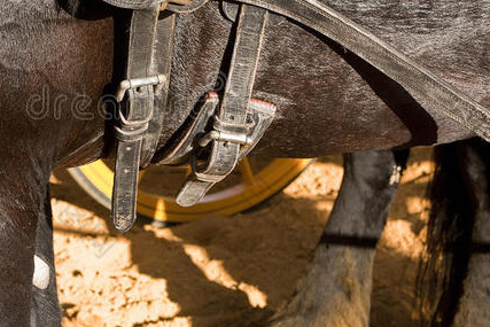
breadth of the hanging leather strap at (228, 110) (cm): 3
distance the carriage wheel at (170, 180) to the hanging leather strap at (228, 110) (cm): 135
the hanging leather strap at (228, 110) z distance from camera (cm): 136
